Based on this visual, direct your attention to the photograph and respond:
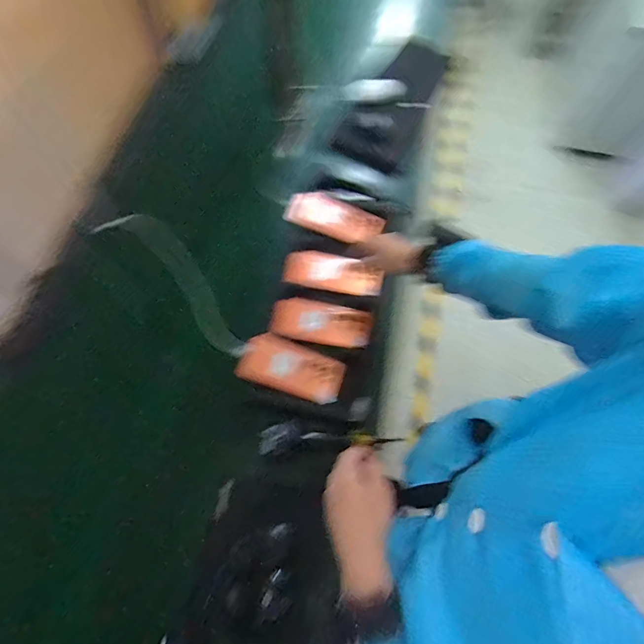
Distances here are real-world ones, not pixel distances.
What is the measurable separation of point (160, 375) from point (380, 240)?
44.2cm

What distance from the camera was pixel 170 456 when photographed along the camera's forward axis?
0.640m

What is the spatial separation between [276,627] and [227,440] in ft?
0.975

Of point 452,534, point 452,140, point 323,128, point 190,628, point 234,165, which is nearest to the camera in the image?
point 452,534

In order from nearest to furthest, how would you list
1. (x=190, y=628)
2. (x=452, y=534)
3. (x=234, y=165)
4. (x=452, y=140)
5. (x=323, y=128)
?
(x=452, y=534) < (x=190, y=628) < (x=234, y=165) < (x=323, y=128) < (x=452, y=140)

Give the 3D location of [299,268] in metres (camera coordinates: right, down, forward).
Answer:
(-0.049, -0.115, 0.798)

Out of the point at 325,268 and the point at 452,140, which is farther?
the point at 452,140

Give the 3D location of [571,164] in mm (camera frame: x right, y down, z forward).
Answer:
(1212, -764, 1817)

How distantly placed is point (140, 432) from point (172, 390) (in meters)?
0.083

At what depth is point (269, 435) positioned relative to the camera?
67.0cm

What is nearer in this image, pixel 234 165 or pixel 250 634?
pixel 250 634

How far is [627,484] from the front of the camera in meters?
0.353

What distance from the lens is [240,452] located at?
670 millimetres

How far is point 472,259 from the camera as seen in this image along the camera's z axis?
50.9 cm

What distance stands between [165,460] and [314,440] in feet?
0.840

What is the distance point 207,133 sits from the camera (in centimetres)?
72.4

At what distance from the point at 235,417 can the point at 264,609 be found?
11.92 inches

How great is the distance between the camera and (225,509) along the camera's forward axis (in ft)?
2.105

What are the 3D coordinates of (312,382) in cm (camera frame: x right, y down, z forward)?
(-1.7, 11.2, 68.4)

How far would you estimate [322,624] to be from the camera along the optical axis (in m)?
0.596

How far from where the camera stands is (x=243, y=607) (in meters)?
0.590

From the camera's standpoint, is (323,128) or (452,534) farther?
(323,128)

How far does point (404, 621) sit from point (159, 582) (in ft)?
1.360
